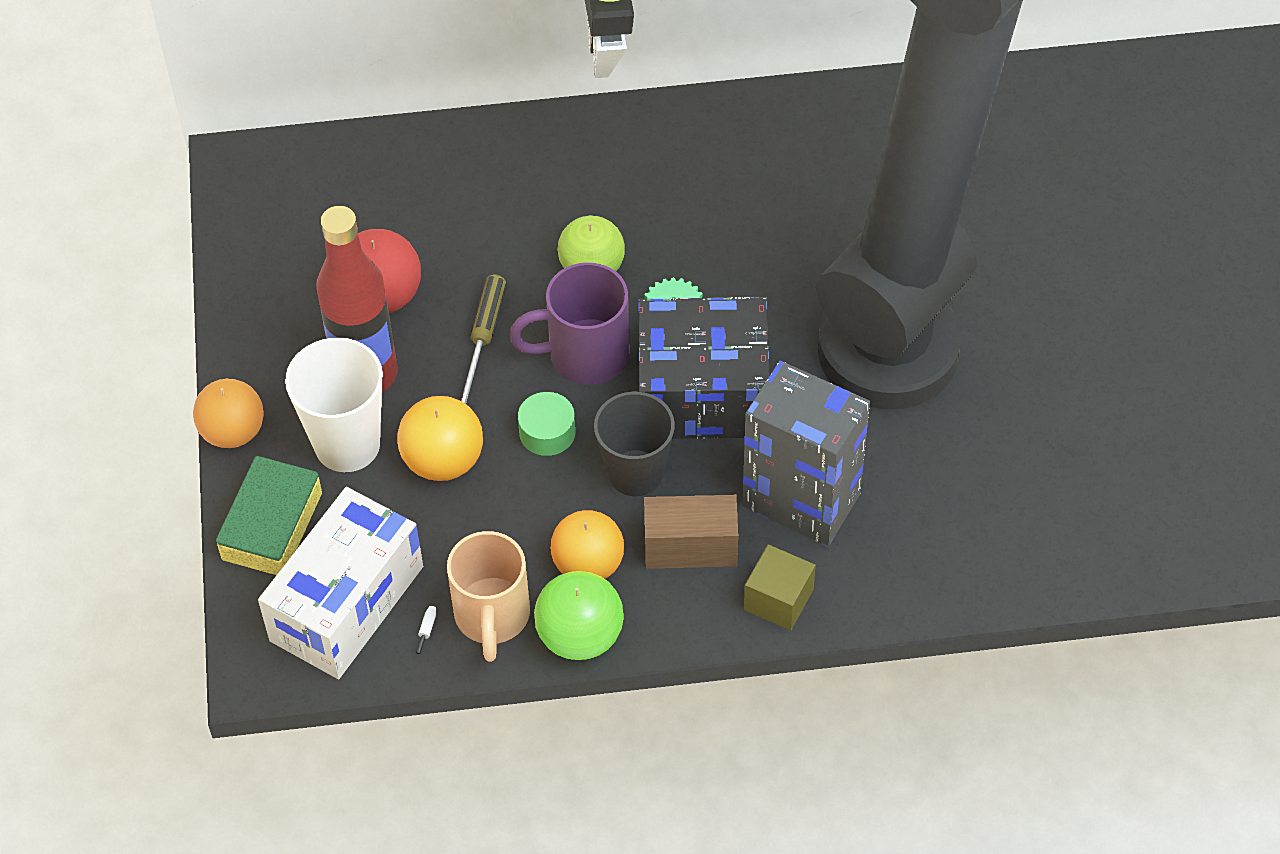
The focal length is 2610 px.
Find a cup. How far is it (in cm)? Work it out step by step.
Location: (634, 441)
Endpoints: (618, 490), (642, 392)
Size in the image = √((642 - 618)² + (490 - 392)²) = 101 px
Physical size ≈ 9.0 cm
Distance from the camera = focal length · physical size / size in the image = 2610 · 9.0 / 101 = 232.6 cm
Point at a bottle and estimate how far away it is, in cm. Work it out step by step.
Location: (354, 292)
Endpoints: (320, 305), (385, 294)
Size in the image = √((385 - 320)² + (305 - 294)²) = 66 px
Physical size ≈ 5.8 cm
Distance from the camera = focal length · physical size / size in the image = 2610 · 5.8 / 66 = 229.4 cm
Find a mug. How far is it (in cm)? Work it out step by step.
Location: (582, 324)
Endpoints: (555, 368), (613, 270)
Size in the image = √((613 - 555)² + (368 - 270)²) = 114 px
Physical size ≈ 10.7 cm
Distance from the camera = focal length · physical size / size in the image = 2610 · 10.7 / 114 = 245.0 cm
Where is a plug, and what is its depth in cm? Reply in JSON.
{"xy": [426, 626], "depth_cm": 229.1}
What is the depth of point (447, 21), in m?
2.570
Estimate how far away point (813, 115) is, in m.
2.614
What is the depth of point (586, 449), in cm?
240.1
